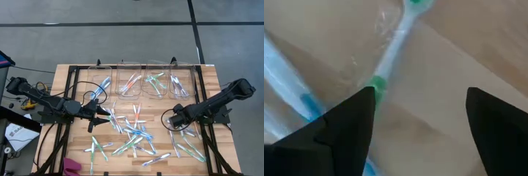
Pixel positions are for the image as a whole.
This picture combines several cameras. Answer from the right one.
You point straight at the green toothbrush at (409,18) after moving 0.2 inches to the left and 1.3 inches up.
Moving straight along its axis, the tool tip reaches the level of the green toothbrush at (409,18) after 0.7 inches.
